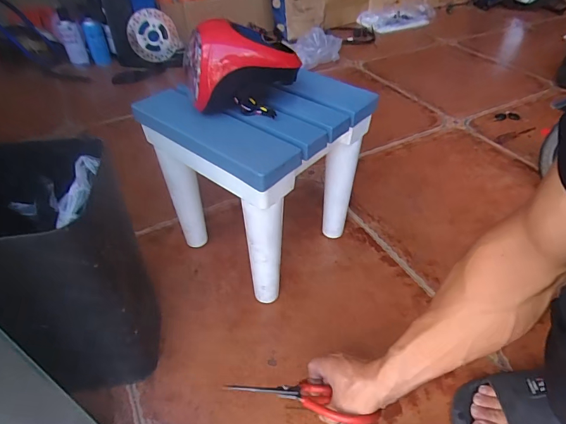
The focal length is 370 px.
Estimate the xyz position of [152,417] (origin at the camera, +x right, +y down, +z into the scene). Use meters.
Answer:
(-0.179, 0.281, 0.508)

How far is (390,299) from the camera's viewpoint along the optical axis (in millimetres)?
648

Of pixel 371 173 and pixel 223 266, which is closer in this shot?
pixel 223 266

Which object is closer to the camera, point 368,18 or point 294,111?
point 294,111

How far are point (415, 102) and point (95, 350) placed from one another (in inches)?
42.53

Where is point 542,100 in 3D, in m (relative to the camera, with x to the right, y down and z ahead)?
(0.816, -0.352, 1.171)

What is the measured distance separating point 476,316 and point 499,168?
671 mm

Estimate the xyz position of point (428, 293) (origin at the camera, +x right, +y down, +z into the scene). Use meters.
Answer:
(0.254, 0.144, 0.651)

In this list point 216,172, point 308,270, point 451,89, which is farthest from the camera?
point 451,89

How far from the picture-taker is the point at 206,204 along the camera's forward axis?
0.80 metres

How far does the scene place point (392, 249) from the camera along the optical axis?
722mm

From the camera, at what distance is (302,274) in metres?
0.69

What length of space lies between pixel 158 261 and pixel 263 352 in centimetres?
27.1

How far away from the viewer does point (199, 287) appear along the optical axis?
66.2 centimetres

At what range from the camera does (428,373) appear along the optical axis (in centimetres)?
40.9

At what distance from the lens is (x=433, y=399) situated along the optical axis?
0.53m

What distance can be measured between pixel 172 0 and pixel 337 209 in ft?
3.65

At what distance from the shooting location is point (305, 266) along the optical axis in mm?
702

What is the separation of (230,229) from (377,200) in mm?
331

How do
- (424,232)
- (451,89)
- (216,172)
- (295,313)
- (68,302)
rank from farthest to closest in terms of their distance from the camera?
(451,89) → (424,232) → (295,313) → (216,172) → (68,302)

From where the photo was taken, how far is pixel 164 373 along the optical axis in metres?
0.55

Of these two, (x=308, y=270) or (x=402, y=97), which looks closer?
(x=308, y=270)

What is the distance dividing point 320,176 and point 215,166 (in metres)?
0.43
